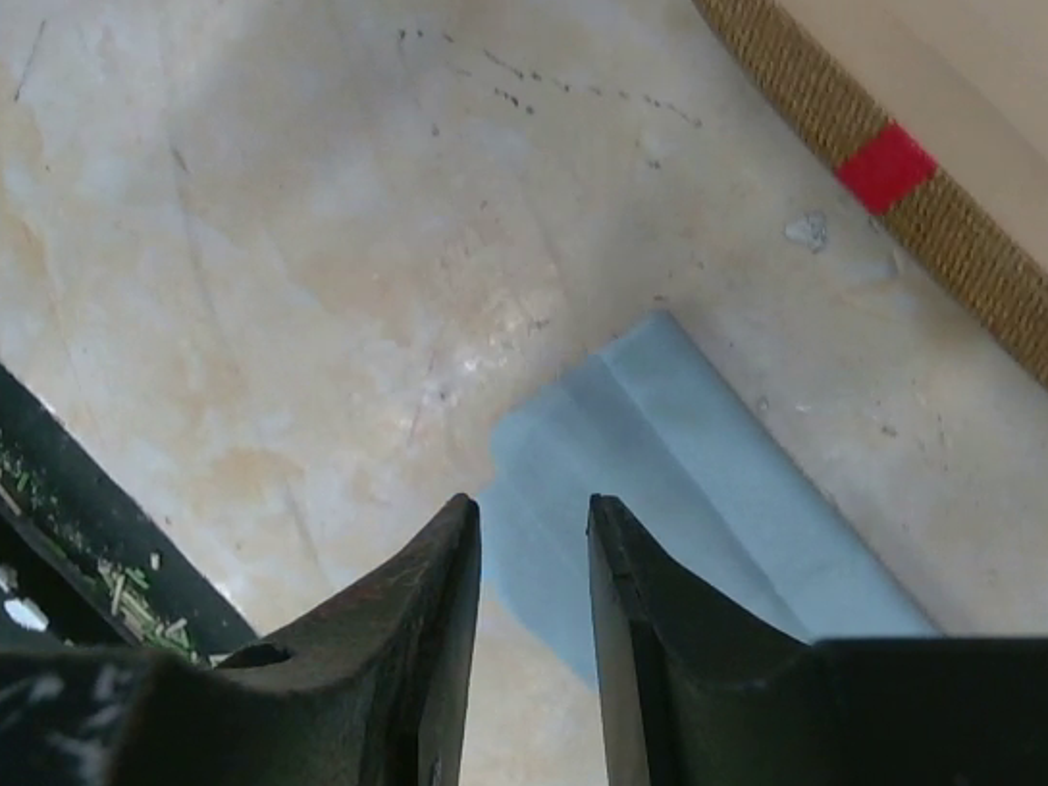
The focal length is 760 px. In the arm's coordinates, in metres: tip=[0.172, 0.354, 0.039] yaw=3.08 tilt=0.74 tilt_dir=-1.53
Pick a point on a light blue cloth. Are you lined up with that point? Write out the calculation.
Light blue cloth: pixel (644, 428)
Going straight down, the gripper lands at: (550, 477)
Error right in the image ≈ 0.021 m
Error up in the image ≈ 0.012 m
Image right, in the arm's axes = (cos(yaw), sin(yaw)) = (cos(3.08), sin(3.08)) = (-0.998, 0.062)
Image up, in the arm's axes = (-sin(yaw), cos(yaw)) = (-0.062, -0.998)
Move = error right × image right + error up × image up = 0.021 × (-0.998, 0.062) + 0.012 × (-0.062, -0.998) = (-0.022, -0.011) m
Goal = tip + move = (0.172, 0.354) + (-0.022, -0.011) = (0.150, 0.343) m
Length of the move = √((-0.022)² + (-0.011)²) = 0.025 m
Lined up (within 0.02 m)? 0.025 ≥ 0.02, so no
